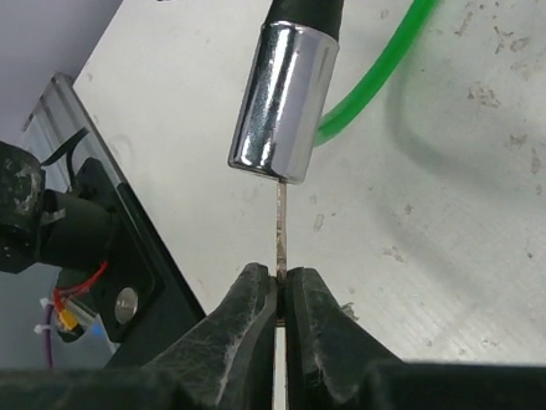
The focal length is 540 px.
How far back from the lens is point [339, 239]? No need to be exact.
Around 33 centimeters.

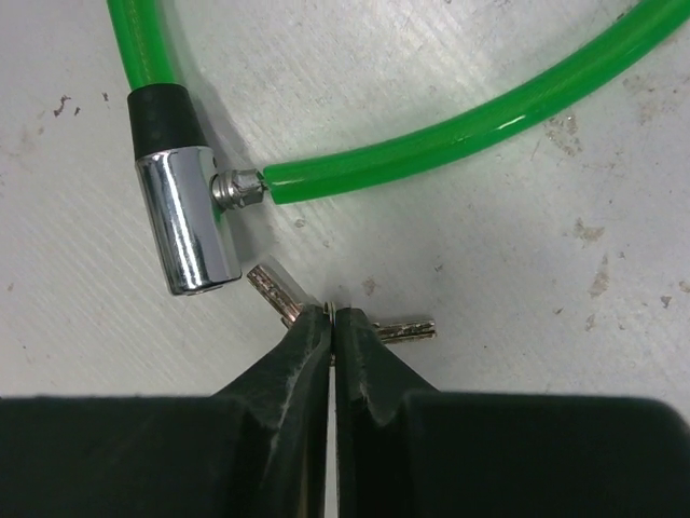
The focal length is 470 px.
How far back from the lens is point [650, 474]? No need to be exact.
Around 3 centimeters.

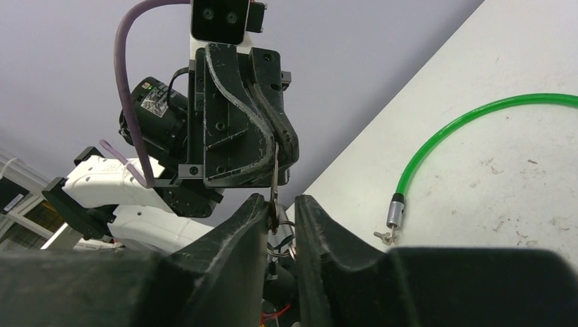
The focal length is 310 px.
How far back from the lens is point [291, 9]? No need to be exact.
Around 66 centimeters.

